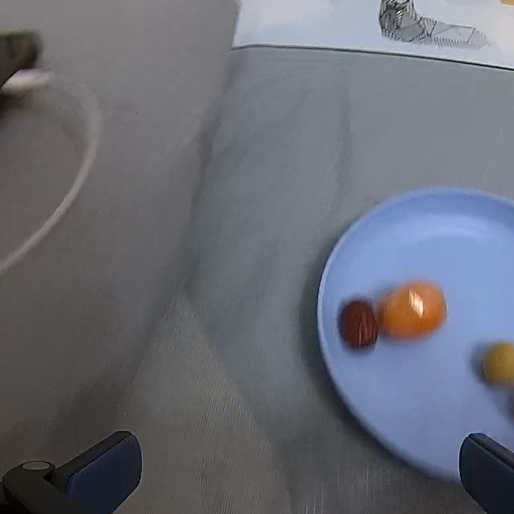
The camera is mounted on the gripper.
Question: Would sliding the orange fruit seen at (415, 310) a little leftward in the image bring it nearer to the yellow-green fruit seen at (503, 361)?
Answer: no

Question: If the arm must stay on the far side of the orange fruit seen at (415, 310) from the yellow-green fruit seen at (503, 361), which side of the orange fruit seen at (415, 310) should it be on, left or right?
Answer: left

